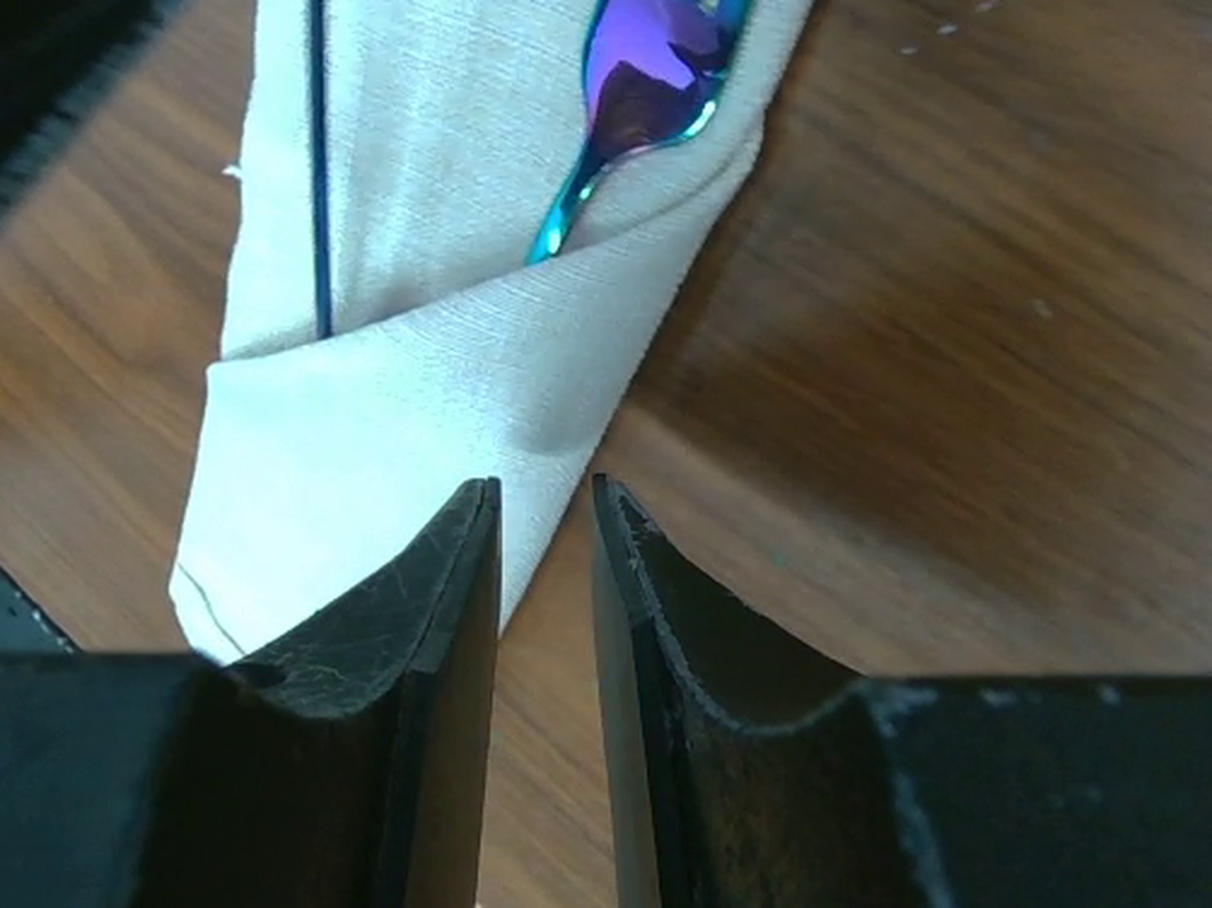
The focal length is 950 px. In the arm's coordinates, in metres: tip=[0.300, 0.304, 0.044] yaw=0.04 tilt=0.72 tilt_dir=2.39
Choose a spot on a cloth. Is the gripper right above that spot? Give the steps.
Cloth: at (474, 363)
Spot straight below the gripper: (636, 425)
Offset right in the picture ≈ -0.023 m
Offset up in the picture ≈ 0.014 m
Picture right, in the arm's axes = (cos(yaw), sin(yaw)) = (cos(0.04), sin(0.04)) = (0.999, 0.040)
Picture up, in the arm's axes = (-sin(yaw), cos(yaw)) = (-0.040, 0.999)
Move = offset right · picture right + offset up · picture up = -0.023 · (0.999, 0.040) + 0.014 · (-0.040, 0.999) = (-0.024, 0.013) m
Target = tip + move = (0.300, 0.304) + (-0.024, 0.013) = (0.276, 0.317) m
Distance to move = √((-0.024)² + 0.013²) = 0.027 m
Lined up (within 0.02 m)? 0.027 ≥ 0.02, so no
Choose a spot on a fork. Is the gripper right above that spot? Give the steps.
Fork: at (657, 44)
Spot straight below the gripper: (636, 425)
Offset right in the picture ≈ 0.007 m
Offset up in the picture ≈ 0.067 m
Picture right, in the arm's axes = (cos(yaw), sin(yaw)) = (cos(0.04), sin(0.04)) = (0.999, 0.040)
Picture up, in the arm's axes = (-sin(yaw), cos(yaw)) = (-0.040, 0.999)
Move = offset right · picture right + offset up · picture up = 0.007 · (0.999, 0.040) + 0.067 · (-0.040, 0.999) = (0.004, 0.067) m
Target = tip + move = (0.300, 0.304) + (0.004, 0.067) = (0.304, 0.371) m
Distance to move = √(0.004² + 0.067²) = 0.067 m
Lined up (within 0.02 m)? 0.067 ≥ 0.02, so no
